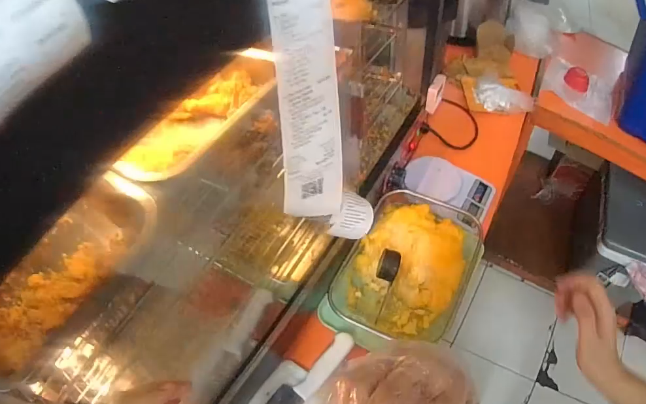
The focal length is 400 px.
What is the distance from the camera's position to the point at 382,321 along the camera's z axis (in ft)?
2.199

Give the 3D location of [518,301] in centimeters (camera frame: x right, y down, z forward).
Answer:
(82.7, 41.9, 151.3)

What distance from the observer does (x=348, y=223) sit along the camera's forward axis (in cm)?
41.9

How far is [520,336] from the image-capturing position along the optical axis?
1.449 metres

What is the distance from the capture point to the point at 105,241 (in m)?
0.332

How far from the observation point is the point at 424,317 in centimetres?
66.2

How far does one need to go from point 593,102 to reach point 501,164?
555 mm

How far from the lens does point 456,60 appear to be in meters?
1.100

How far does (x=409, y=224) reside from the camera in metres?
0.738

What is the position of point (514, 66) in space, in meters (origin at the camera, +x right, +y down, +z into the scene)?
(0.557, -0.381, 1.014)

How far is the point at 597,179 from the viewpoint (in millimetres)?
1426

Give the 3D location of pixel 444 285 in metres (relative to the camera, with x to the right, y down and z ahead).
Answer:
(0.210, 0.143, 0.657)

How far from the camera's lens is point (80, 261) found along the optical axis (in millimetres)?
318
